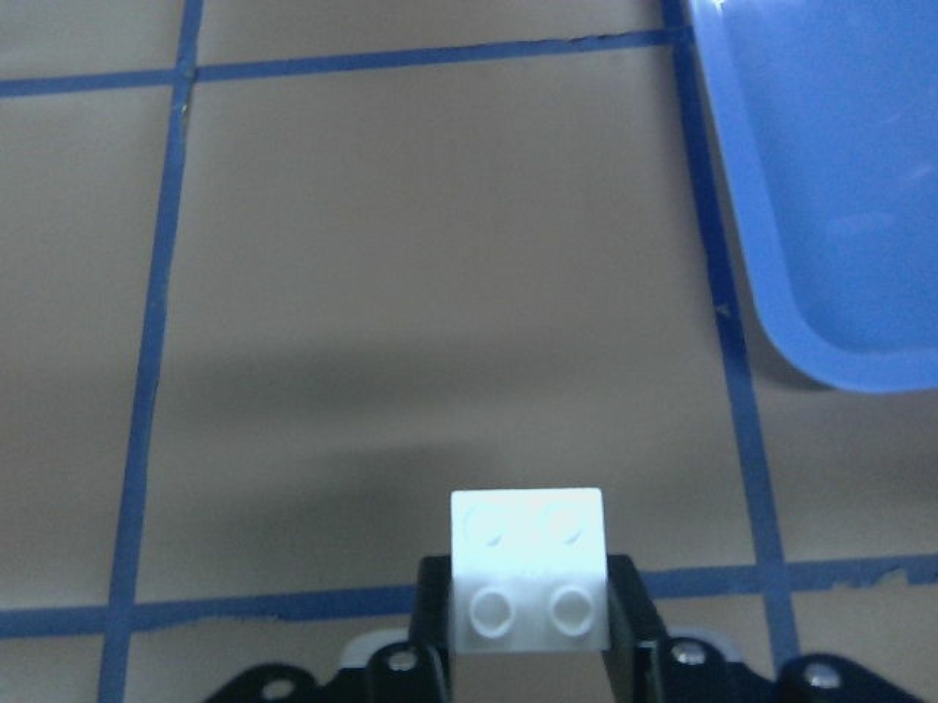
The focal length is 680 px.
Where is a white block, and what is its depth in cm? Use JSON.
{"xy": [529, 548], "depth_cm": 13.9}
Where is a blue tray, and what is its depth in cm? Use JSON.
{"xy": [822, 87], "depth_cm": 30.6}
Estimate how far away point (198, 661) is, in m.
0.24
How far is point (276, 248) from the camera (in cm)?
29.9
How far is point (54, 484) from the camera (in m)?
0.27
